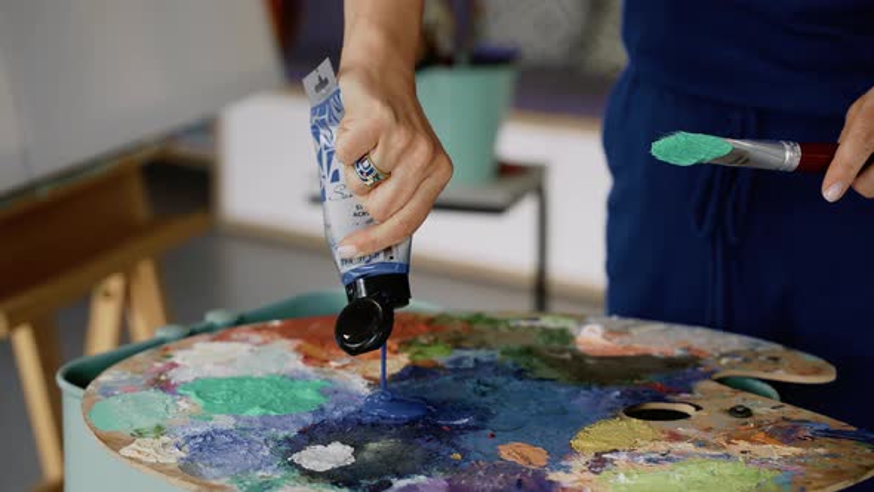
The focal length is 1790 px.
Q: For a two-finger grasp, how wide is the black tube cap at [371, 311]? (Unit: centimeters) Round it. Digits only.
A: 3
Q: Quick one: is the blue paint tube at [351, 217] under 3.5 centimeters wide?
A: no
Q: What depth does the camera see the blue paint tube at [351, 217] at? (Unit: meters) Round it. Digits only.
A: 1.06
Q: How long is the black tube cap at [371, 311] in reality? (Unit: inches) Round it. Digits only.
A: 2
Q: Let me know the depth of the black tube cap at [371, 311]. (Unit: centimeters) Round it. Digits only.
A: 105
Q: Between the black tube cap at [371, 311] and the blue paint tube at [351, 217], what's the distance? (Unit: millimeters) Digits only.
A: 58
